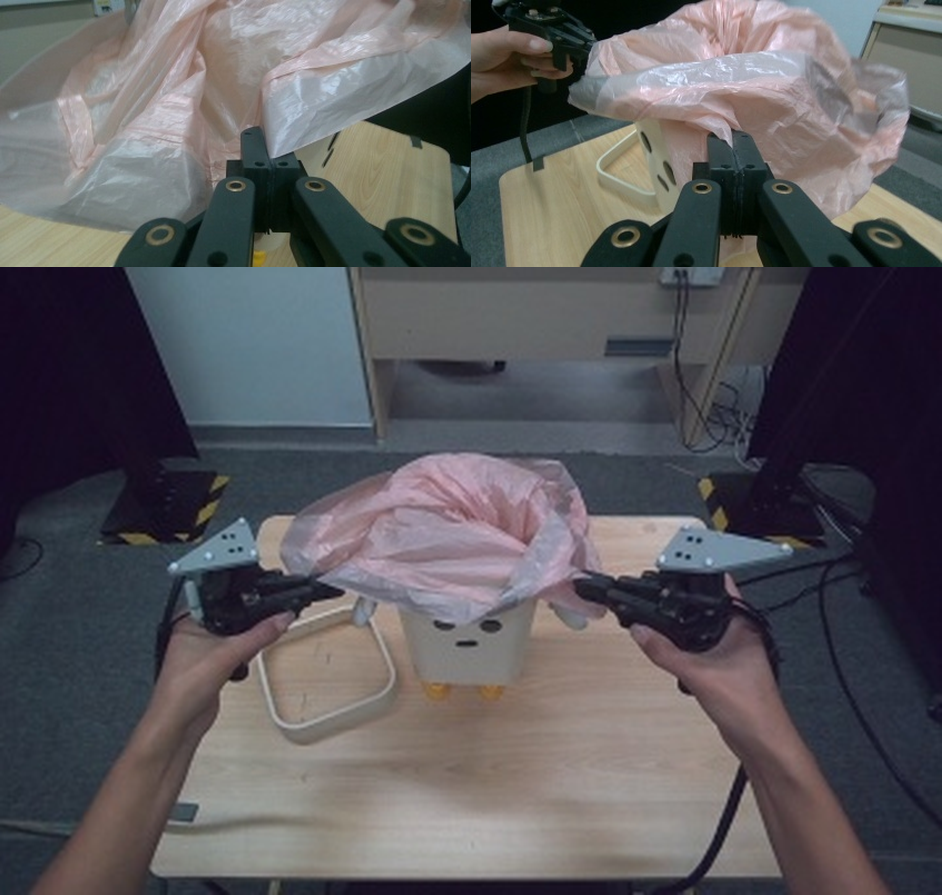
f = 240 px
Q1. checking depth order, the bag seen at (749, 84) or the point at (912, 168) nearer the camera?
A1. The bag seen at (749, 84).

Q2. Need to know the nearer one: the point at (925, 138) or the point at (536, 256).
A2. The point at (536, 256).

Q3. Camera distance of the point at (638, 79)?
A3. 130 mm.

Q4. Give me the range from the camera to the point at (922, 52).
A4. 1137 mm.

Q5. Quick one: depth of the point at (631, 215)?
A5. 423 mm.

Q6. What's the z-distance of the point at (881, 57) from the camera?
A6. 1284 mm.

